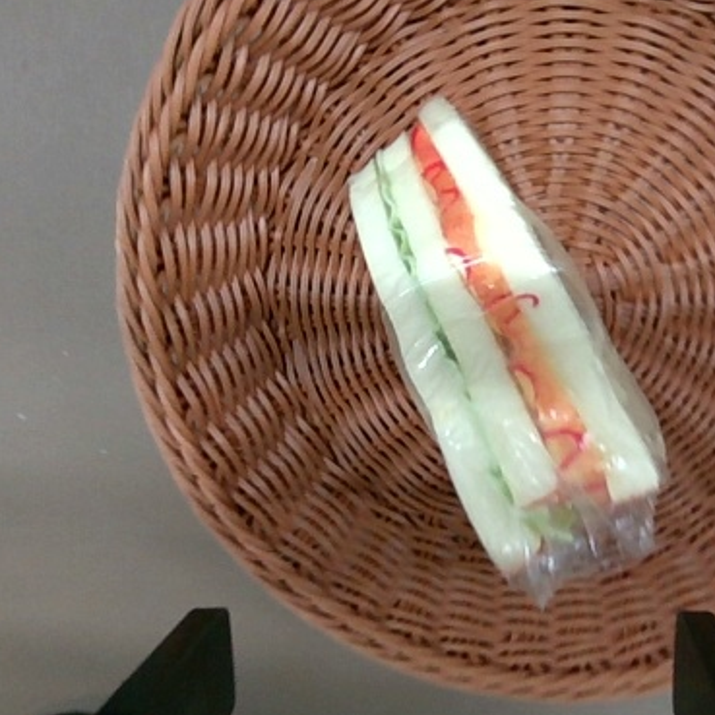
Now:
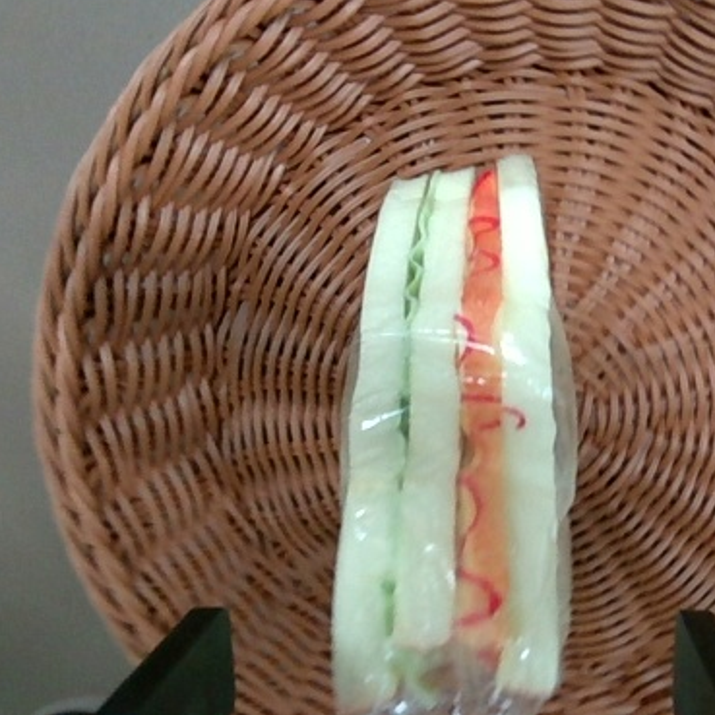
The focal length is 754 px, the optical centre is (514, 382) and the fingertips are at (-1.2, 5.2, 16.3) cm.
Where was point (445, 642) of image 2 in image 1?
[556, 486]
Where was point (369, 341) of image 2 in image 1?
[392, 306]
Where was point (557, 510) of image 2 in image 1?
[593, 349]
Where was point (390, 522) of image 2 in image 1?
[473, 425]
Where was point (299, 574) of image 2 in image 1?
[452, 531]
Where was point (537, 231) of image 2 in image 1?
[478, 151]
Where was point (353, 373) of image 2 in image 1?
[394, 337]
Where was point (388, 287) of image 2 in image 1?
[386, 259]
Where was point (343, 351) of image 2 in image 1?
[386, 334]
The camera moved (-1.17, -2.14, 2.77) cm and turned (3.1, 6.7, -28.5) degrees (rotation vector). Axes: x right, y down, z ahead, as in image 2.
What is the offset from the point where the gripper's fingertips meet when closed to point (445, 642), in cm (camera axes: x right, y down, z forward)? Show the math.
Match in image 1: (556, 486)
Lens distortion: small
Corrected for the turn = (556, 486) rotated by (-3.1, -6.7, 28.5) degrees = (406, 513)
Shift in y = 513 − 642 = -129 px
Pixels from centre = 513 − 382 = 131 px
Depth = (focal length × move down − pixels from centre × move ahead) ÷ shift = (754 × (-2.14) − 131 × 2.77) ÷ (-129) = (-1613.56 − 362.87) ÷ (-129) = -1976.43 ÷ (-129) = 15.3 cm
Right of the camera = (x − centre x) × depth ÷ focal length = (445 − 514) × 15.3 ÷ 754 = -1.4 cm
Down from the camera = (y − centre y) × depth ÷ focal length = (642 − 382) × 15.3 ÷ 754 = 5.3 cm
From the fingertips = (right, down, depth) − fingertips = (-1.4, 5.3, 15.3) − (-1.2, 5.2, 16.3) = (-0.2, 0.1, -1.0) cm
If I closed now, would that point be between the fingertips? yes
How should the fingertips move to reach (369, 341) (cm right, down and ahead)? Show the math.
Match in image 1: (392, 306)
Lens distortion: small
Corrected for the turn = (392, 306) rotated by (-3.1, -6.7, 28.5) degrees = (347, 273)
Shift in y = 273 − 341 = -68 px
Pixels from centre = 273 − 382 = -109 px
Depth = (focal length × move down − pixels from centre × move ahead) ÷ shift = (754 × (-2.14) − (-109) × 2.77) ÷ (-68) = (-1613.56 − (-301.93)) ÷ (-68) = -1311.63 ÷ (-68) = 19.3 cm
Right of the camera = (x − centre x) × depth ÷ focal length = (369 − 514) × 19.3 ÷ 754 = -3.7 cm
Down from the camera = (y − centre y) × depth ÷ focal length = (341 − 382) × 19.3 ÷ 754 = -1.0 cm
From the fingertips = (right, down, depth) − fingertips = (-3.7, -1.0, 19.3) − (-1.2, 5.2, 16.3) = (-2.5, -6.2, 3.0) cm
If I closed now, would that point be between the fingertips? no
